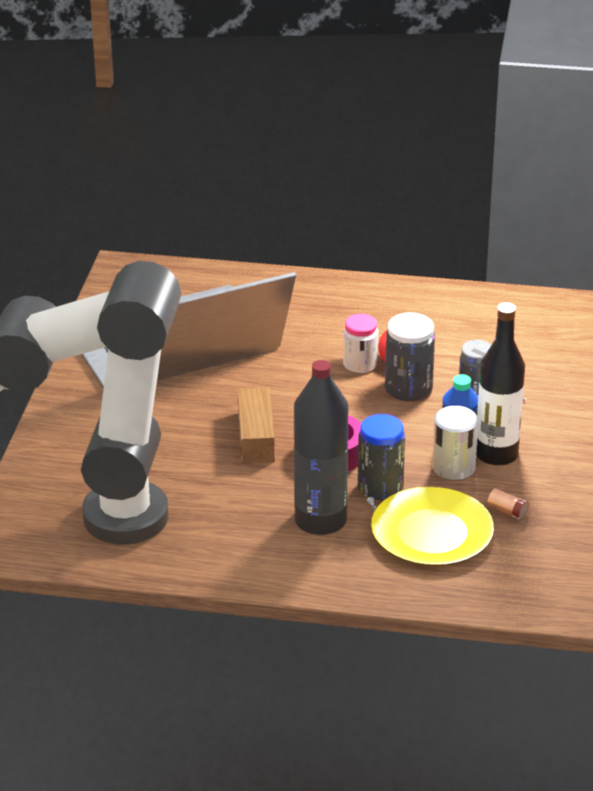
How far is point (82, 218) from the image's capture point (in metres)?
5.778

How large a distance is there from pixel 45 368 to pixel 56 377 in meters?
0.506

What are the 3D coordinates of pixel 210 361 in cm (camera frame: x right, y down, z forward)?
(-16.0, -6.4, 367.0)

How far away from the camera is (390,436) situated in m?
3.285

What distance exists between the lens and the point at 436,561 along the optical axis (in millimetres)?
3203

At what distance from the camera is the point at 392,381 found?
11.735 ft

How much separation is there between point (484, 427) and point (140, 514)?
61.3 centimetres

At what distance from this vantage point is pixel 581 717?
13.449 feet

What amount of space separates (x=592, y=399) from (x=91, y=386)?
915 mm

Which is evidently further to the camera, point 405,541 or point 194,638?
point 194,638

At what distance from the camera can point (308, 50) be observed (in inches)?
263.29

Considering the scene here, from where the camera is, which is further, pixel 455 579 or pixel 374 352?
pixel 374 352

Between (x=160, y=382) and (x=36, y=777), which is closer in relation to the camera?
(x=160, y=382)

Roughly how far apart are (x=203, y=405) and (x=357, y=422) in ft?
0.995

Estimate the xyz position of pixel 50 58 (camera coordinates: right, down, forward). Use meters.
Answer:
(-0.825, -1.131, 6.646)

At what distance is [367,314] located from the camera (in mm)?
3831

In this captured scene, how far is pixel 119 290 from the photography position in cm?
302.9
